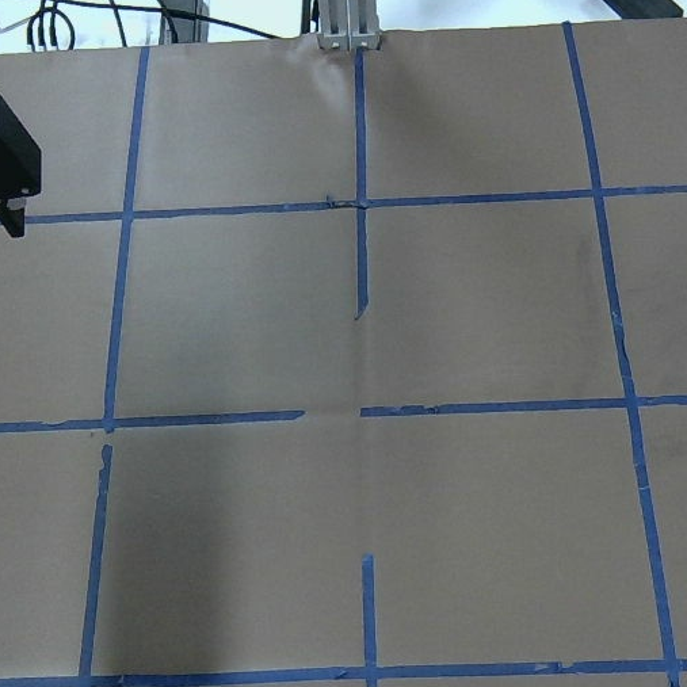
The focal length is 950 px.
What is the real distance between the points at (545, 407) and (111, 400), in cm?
40.9
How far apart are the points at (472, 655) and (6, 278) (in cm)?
59.8
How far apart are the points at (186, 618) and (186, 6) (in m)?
0.802
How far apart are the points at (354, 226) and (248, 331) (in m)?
0.159
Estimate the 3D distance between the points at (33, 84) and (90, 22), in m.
0.183
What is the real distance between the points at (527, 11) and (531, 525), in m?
0.706
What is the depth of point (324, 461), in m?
0.864
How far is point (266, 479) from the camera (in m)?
0.865
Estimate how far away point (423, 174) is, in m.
0.991
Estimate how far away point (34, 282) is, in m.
0.965
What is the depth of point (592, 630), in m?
0.792
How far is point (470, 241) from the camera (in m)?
0.952
